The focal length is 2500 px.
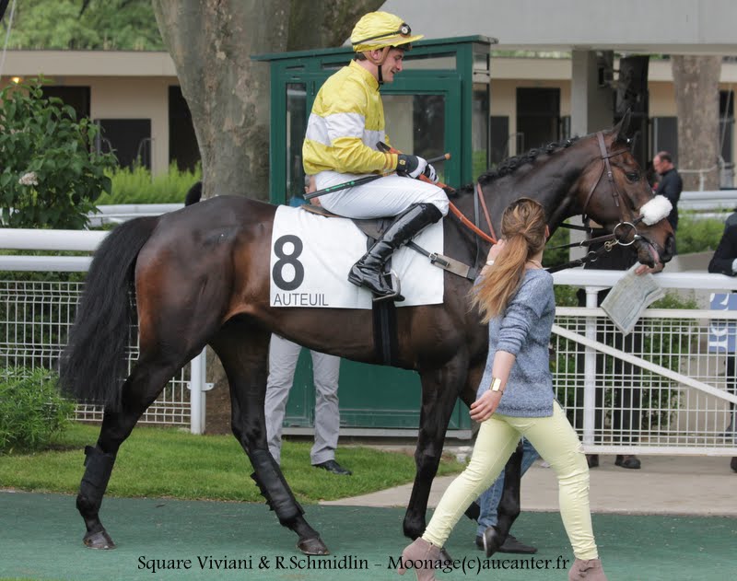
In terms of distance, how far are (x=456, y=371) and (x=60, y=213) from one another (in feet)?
24.7

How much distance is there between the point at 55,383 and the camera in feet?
41.9

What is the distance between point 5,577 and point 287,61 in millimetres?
7032

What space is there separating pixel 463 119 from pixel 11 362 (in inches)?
132

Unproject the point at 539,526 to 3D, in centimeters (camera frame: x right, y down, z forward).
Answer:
(87, 121, 1279)

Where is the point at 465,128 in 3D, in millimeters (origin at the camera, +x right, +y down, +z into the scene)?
(625, -1043, 16078)

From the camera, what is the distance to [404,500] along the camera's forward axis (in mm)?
13961

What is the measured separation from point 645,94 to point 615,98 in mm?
524

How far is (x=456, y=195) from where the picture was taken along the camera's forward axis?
12.1 m

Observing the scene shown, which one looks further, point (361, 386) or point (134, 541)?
point (361, 386)

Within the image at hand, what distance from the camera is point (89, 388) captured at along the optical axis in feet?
39.3

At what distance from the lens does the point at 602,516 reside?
43.8ft

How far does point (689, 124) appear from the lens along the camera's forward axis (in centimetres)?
5109

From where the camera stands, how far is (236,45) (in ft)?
59.1

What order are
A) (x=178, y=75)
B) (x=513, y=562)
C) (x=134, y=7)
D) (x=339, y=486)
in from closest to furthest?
(x=513, y=562)
(x=339, y=486)
(x=178, y=75)
(x=134, y=7)

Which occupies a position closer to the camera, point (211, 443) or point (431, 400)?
point (431, 400)

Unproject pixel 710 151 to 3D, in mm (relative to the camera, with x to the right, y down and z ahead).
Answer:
(7054, -2867, 51531)

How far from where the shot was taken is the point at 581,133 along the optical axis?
29.0 metres

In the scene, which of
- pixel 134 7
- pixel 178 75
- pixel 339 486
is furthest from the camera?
pixel 134 7

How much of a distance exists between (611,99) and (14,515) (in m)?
18.0

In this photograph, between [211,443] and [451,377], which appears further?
[211,443]

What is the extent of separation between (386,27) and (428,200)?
0.84 m

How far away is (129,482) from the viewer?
14.3 meters
